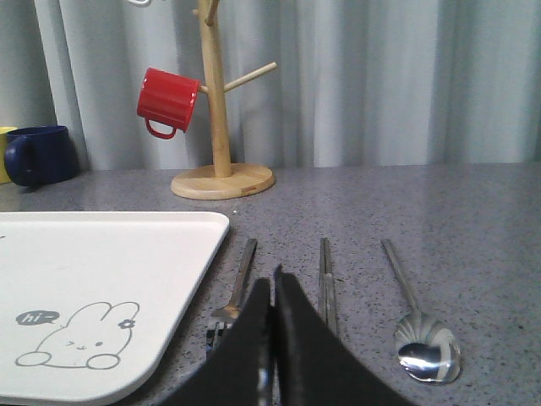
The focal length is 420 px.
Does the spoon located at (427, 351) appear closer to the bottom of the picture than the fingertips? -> Yes.
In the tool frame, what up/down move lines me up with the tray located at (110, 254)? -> 12.5 centimeters down.
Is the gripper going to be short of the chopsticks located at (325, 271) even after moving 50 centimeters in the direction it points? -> No.
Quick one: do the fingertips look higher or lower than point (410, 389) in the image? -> Higher.
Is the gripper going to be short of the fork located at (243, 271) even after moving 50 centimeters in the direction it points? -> No.
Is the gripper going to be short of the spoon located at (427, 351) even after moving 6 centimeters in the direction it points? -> Yes.
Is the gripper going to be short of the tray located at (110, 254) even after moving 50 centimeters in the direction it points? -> No.
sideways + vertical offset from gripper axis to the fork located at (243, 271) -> 2.6 centimeters to the left, then 11.7 centimeters down.
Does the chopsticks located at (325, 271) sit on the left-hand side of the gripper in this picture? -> No.
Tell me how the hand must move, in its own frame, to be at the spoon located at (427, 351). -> 9.0 centimeters to the right, then 10.3 centimeters down, then 10.1 centimeters forward.
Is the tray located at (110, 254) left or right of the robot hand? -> Left.
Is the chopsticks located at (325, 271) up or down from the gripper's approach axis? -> Down.
